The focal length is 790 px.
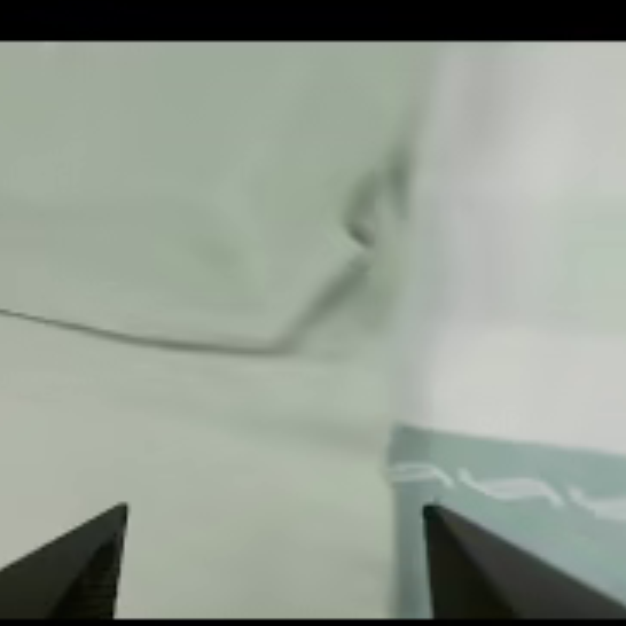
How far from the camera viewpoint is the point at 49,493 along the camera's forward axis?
0.36 metres

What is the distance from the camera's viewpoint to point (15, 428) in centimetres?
35.0

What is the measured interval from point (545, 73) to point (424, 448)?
0.13 m

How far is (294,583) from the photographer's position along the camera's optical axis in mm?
331

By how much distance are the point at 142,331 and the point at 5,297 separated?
0.210ft

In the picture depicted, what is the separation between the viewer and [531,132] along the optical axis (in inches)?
8.98

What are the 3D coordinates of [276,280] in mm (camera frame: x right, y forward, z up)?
(-13, 274, 11)

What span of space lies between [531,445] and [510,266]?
0.06 metres

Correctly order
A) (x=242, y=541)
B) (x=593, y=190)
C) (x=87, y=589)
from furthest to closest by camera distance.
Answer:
1. (x=242, y=541)
2. (x=593, y=190)
3. (x=87, y=589)

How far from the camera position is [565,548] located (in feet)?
0.92

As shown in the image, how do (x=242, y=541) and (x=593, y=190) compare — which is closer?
(x=593, y=190)

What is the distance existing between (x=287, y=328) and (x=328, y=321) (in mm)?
16

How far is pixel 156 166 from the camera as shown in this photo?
271mm

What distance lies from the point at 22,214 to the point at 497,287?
17.7 centimetres

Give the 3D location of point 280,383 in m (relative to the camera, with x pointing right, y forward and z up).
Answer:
(-0.012, 0.292, -0.026)

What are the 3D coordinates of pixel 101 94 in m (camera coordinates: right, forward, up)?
(-0.071, 0.267, 0.073)

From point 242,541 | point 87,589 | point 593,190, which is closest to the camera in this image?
point 87,589

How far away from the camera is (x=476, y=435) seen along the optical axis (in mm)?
273

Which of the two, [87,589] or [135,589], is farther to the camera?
[135,589]

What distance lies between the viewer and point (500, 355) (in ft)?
0.85

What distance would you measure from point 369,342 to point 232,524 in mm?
112

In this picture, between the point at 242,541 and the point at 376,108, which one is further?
the point at 242,541

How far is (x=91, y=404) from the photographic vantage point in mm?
329
